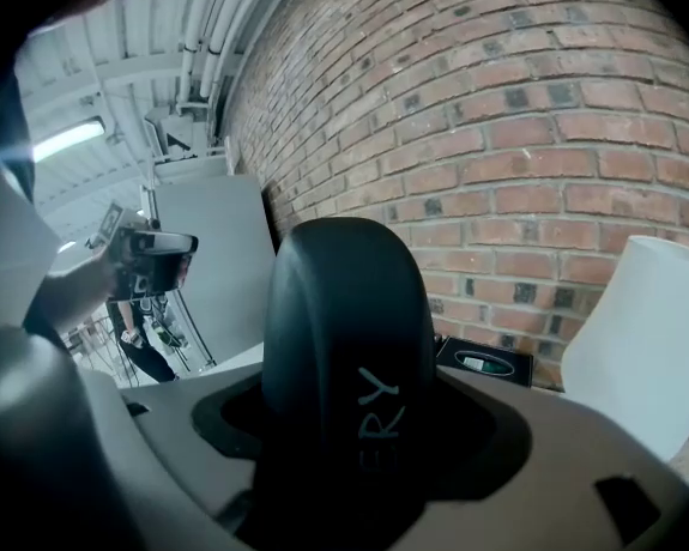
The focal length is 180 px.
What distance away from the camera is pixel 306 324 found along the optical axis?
0.232 ft

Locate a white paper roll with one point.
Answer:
(665, 334)

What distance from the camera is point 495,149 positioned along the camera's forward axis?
215 mm

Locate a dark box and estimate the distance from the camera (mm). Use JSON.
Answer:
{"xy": [484, 363], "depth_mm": 297}

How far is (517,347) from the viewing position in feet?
0.912

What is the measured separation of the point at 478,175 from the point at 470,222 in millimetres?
91

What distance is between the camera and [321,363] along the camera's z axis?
67 millimetres

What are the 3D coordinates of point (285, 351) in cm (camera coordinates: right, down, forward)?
(-2.5, 3.2, 7.2)

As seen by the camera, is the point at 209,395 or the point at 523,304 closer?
the point at 209,395

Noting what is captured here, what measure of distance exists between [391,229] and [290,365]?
432 millimetres

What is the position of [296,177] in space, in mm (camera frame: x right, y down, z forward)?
(-204, -406, 694)

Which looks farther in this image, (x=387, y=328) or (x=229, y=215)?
(x=229, y=215)

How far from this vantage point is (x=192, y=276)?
69.6 cm

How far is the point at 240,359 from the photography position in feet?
2.083

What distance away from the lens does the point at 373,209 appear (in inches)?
18.39

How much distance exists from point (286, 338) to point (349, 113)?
587 millimetres

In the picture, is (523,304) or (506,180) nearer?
(506,180)

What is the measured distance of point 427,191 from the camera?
1.123 ft

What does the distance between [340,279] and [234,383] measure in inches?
2.93
